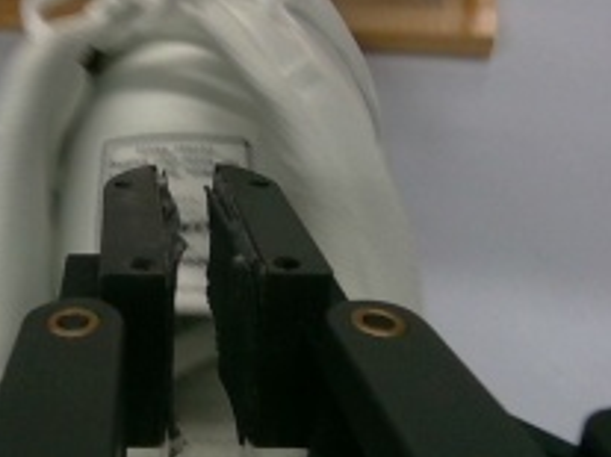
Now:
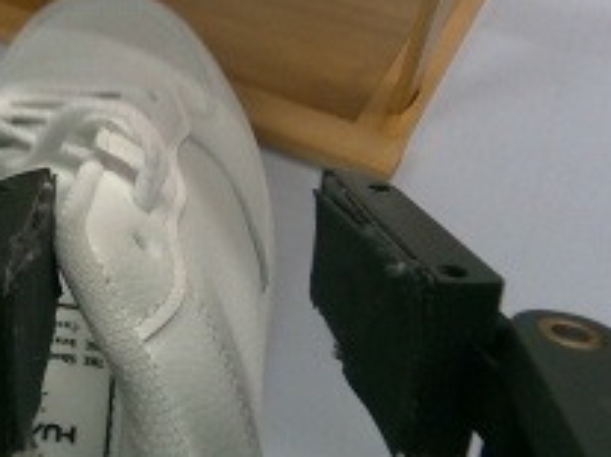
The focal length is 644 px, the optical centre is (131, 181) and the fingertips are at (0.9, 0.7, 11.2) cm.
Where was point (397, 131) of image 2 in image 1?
[481, 7]
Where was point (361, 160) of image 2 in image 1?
[458, 37]
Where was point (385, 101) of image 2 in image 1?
out of view
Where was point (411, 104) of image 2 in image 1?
out of view
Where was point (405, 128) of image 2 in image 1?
[487, 3]
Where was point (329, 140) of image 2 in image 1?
[419, 28]
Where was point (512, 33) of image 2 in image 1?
out of view
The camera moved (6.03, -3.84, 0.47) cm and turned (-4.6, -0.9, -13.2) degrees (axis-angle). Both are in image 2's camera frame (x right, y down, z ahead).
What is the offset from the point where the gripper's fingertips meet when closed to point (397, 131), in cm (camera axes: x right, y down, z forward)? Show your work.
Match in image 1: (481, 7)
Lens distortion: small
Corrected for the turn = (481, 7) rotated by (4.6, 0.9, 13.2) degrees = (539, 38)
Shift in x = 539 − 397 = 142 px
Pixels from centre = 539 − 131 = 408 px
Depth = (focal length × move right − pixels from centre × move ahead) ÷ shift = (644 × 6.03 − 408 × 0.47) ÷ 142 = (3883.32 − 191.76) ÷ 142 = 3691.56 ÷ 142 = 26.0 cm
Right of the camera = (x − centre x) × depth ÷ focal length = (397 − 131) × 26.0 ÷ 644 = 10.7 cm
Down from the camera = (y − centre y) × depth ÷ focal length = (131 − 181) × 26.0 ÷ 644 = -2.0 cm
From the fingertips = (right, down, depth) − fingertips = (10.7, -2.0, 26.0) − (0.9, 0.7, 11.2) = (9.8, -2.7, 14.8) cm
If I closed now, would that point be between the fingertips? no
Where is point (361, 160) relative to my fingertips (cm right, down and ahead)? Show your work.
Match in image 1: (458, 37)
Lens distortion: small
Corrected for the turn = (458, 37) rotated by (4.6, 0.9, 13.2) degrees = (507, 63)
Shift in x = 507 − 361 = 146 px
Pixels from centre = 507 − 131 = 376 px
Depth = (focal length × move right − pixels from centre × move ahead) ÷ shift = (644 × 6.03 − 376 × 0.47) ÷ 146 = (3883.32 − 176.72) ÷ 146 = 3706.6 ÷ 146 = 25.4 cm
Right of the camera = (x − centre x) × depth ÷ focal length = (361 − 131) × 25.4 ÷ 644 = 9.1 cm
Down from the camera = (y − centre y) × depth ÷ focal length = (160 − 181) × 25.4 ÷ 644 = -0.8 cm
From the fingertips = (right, down, depth) − fingertips = (9.1, -0.8, 25.4) − (0.9, 0.7, 11.2) = (8.2, -1.5, 14.2) cm
If I closed now, would that point be between the fingertips? no
